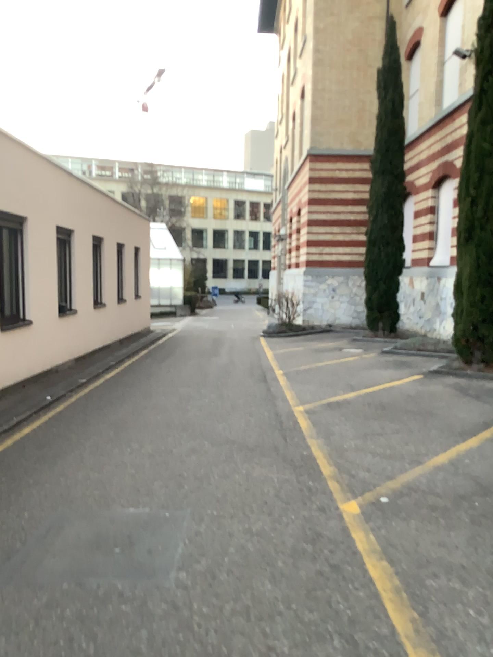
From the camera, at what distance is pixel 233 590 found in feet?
9.55

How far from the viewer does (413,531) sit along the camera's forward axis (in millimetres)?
3561

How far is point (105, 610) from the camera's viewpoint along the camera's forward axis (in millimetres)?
2713

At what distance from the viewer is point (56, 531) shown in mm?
3600

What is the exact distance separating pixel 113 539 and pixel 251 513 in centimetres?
99

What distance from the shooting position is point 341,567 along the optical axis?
3.12m

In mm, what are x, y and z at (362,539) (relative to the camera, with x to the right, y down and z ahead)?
(748, 1397, 3451)

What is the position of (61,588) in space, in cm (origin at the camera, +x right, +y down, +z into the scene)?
(-100, 144, 292)

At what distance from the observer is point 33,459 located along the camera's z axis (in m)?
4.86

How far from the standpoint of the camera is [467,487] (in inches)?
167

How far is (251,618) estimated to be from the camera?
2.68 m

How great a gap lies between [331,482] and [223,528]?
111 centimetres

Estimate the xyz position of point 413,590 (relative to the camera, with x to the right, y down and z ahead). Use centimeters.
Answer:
(90, 144, 288)

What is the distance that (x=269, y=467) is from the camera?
476cm
